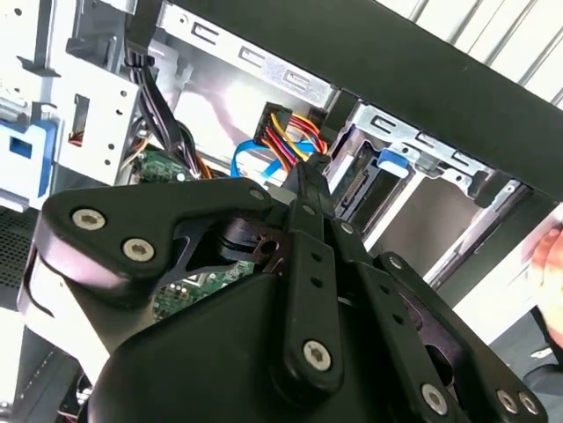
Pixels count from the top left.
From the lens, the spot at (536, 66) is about 303 mm away.
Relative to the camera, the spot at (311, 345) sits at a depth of 68 mm.
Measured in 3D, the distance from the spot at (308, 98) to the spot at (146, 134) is 191 mm.
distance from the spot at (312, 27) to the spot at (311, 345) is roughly 127 mm
